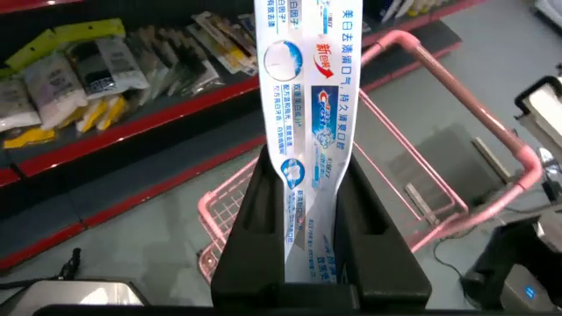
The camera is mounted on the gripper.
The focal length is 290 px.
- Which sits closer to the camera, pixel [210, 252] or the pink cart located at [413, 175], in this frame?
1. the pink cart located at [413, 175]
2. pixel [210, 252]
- 2
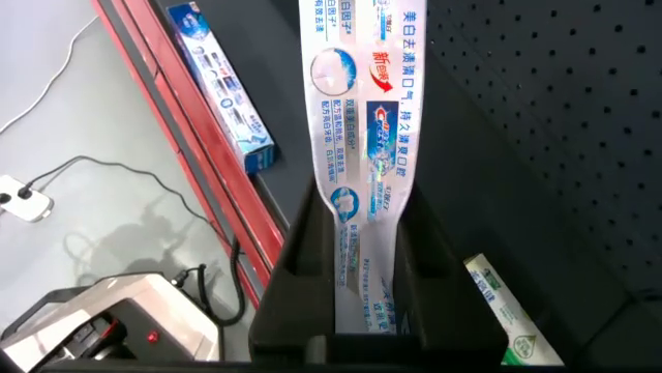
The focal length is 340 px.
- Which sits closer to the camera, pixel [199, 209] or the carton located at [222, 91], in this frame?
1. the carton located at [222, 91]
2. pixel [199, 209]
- 1
